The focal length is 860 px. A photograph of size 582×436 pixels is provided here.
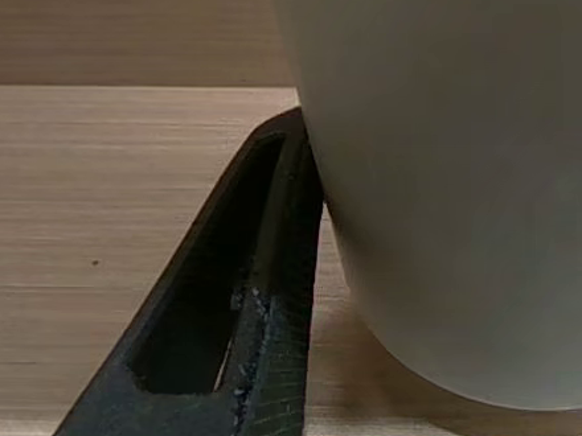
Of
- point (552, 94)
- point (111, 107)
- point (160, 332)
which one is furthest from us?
point (111, 107)

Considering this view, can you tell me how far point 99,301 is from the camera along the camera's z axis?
0.170 meters

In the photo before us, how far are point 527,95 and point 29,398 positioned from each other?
110 mm

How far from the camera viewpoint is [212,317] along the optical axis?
0.321ft

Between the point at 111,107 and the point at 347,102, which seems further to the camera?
the point at 111,107

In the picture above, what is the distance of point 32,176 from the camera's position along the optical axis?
203 mm

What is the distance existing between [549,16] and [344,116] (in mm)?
29

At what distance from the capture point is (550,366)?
0.108 metres

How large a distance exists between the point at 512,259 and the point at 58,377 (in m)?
0.093

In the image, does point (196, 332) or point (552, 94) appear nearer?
point (552, 94)

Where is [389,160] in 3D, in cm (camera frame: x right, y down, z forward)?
(1.0, -0.6, 9.0)

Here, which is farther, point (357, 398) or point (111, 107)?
point (111, 107)

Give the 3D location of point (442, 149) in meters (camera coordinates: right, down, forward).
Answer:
(0.015, -0.007, 0.083)

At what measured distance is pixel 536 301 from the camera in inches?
3.78

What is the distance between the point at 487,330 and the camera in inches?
4.09

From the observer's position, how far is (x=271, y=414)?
92mm

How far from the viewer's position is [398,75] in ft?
0.259

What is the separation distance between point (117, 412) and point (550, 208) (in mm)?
45

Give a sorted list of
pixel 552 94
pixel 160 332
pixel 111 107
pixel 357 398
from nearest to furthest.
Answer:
1. pixel 552 94
2. pixel 160 332
3. pixel 357 398
4. pixel 111 107

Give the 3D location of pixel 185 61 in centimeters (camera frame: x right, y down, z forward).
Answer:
(-2.5, -3.9, 21.9)

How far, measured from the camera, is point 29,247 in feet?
0.606

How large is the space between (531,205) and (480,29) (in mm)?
22

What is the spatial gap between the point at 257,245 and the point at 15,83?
152 millimetres
